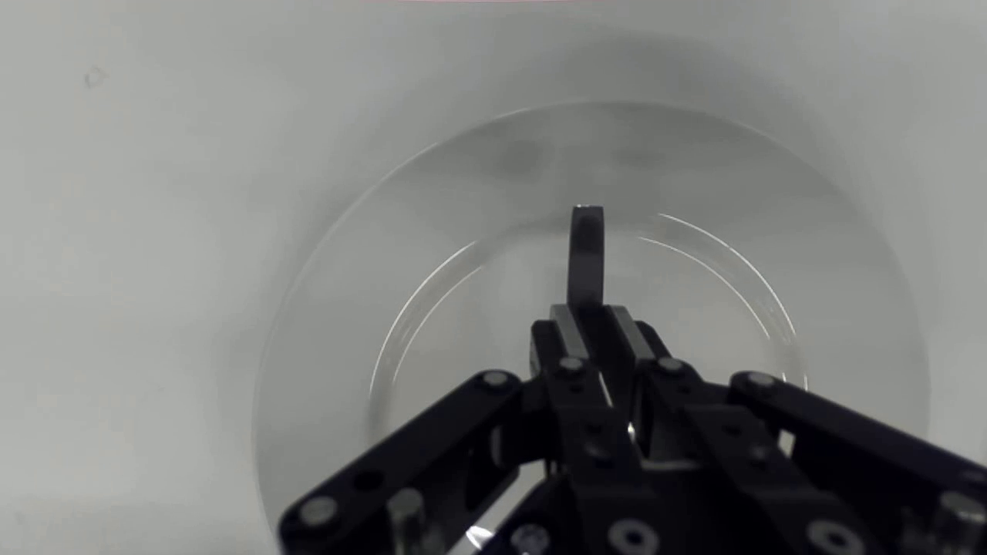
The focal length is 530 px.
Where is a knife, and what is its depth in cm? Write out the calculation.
Location: (586, 258)
Edges: (584, 308), (588, 205)
Span in the image = √((588 − 584)² + (308 − 205)²) = 103 px
Physical span ≈ 3.4 cm
Distance = focal length × physical span ÷ span in the image = 530 × 3.4 ÷ 103 = 17.5 cm
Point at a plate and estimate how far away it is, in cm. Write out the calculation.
Location: (324, 324)
Edges: (270, 334), (888, 250)
Span in the image = √((888 − 270)² + (334 − 250)²) = 624 px
Physical span ≈ 22.8 cm
Distance = focal length × physical span ÷ span in the image = 530 × 22.8 ÷ 624 = 19.4 cm
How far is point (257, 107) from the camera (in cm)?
20.0
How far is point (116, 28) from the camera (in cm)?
19.4
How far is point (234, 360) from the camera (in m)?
0.214
